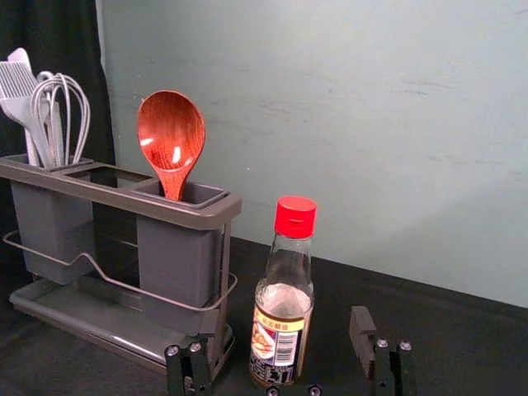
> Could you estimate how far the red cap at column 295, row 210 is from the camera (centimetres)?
About 22.6 cm
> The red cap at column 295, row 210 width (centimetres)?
About 2.7 cm
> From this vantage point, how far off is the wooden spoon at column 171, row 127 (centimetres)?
About 28.0 cm
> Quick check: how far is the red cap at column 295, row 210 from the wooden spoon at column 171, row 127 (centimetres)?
About 13.5 cm
